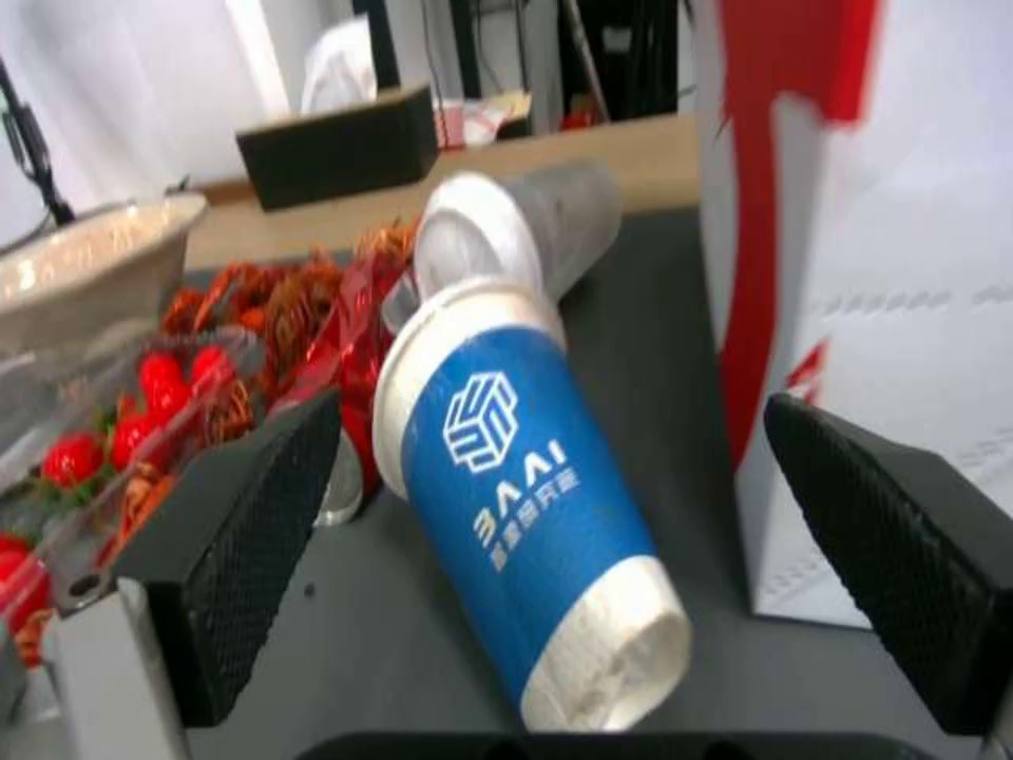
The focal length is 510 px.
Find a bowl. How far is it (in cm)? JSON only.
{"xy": [93, 283], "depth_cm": 40.0}
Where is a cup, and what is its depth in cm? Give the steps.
Location: (486, 439)
Edges: (437, 550), (618, 473)
Apparent size = sqrt((618 - 437)**2 + (550 - 473)**2) = 197 px
Physical size ~ 6.5 cm
Distance = focal length * physical size / apparent size = 510 * 6.5 / 197 = 16.8 cm
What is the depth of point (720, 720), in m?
0.165
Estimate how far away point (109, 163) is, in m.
0.823
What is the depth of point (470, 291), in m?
0.202
